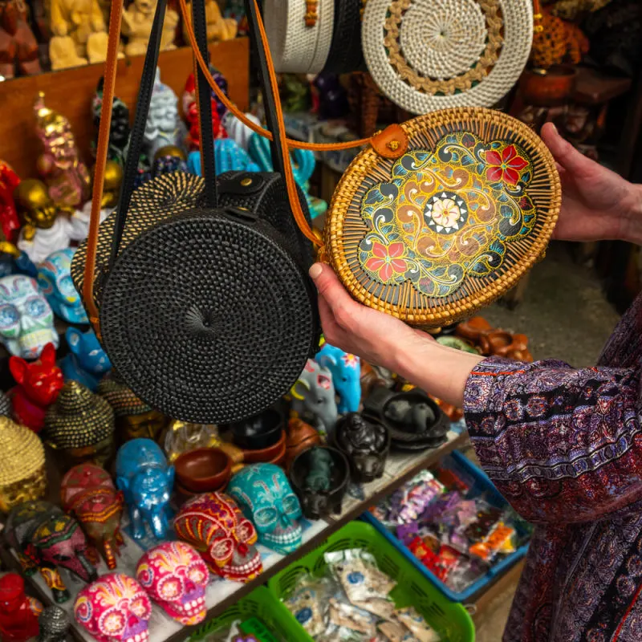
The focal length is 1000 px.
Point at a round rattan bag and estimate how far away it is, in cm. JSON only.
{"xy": [444, 216], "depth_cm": 79.6}
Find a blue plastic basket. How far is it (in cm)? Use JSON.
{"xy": [475, 490], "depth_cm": 152.1}
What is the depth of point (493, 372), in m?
0.752
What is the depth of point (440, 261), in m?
0.790
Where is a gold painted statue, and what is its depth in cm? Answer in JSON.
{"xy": [41, 221], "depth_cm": 138.7}
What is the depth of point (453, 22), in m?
0.974
